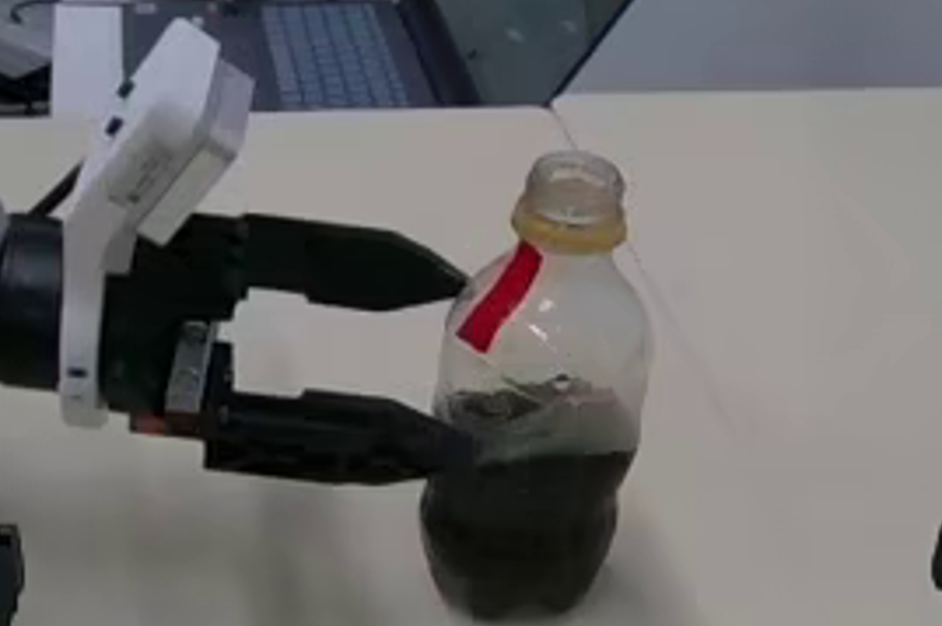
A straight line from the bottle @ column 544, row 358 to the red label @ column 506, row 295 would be 2 centimetres long.
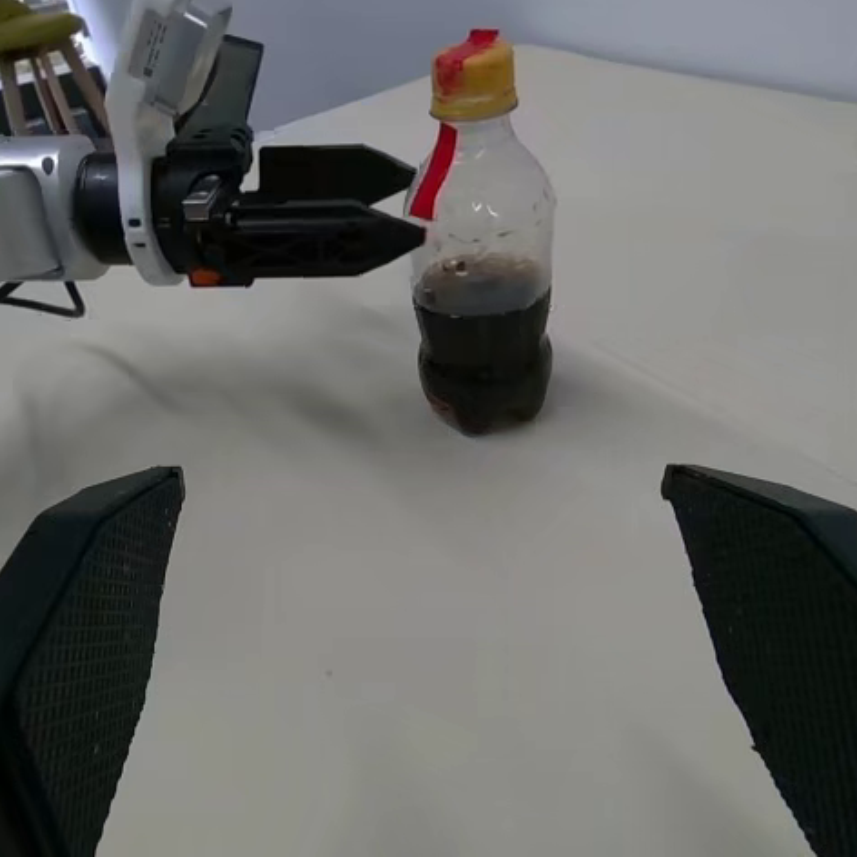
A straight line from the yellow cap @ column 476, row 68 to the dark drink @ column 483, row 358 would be 12 centimetres long.
